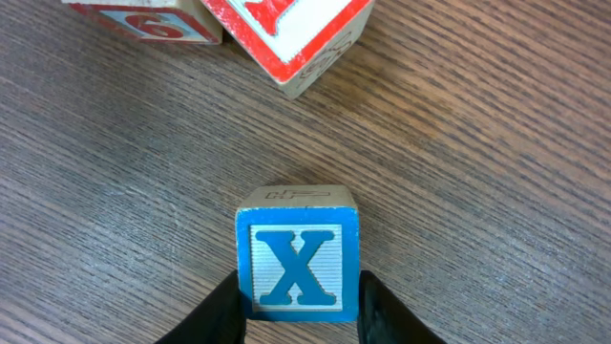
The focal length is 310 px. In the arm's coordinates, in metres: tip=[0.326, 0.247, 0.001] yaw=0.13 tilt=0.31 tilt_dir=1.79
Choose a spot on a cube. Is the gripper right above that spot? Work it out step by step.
Cube: at (296, 220)
Spot straight below the gripper: (301, 284)
Offset right in the image ≈ -0.001 m
Offset up in the image ≈ 0.024 m
Image right, in the arm's axes = (cos(yaw), sin(yaw)) = (cos(0.13), sin(0.13)) = (0.992, 0.130)
Image up, in the arm's axes = (-sin(yaw), cos(yaw)) = (-0.130, 0.992)
Move = offset right × image right + offset up × image up = -0.001 × (0.992, 0.130) + 0.024 × (-0.130, 0.992) = (-0.004, 0.024) m
New position = tip + move = (0.326, 0.247) + (-0.004, 0.024) = (0.322, 0.271) m
Length of the move = √((-0.004)² + 0.024²) = 0.024 m
Lined up (within 0.02 m)? 0.024 ≥ 0.02, so no
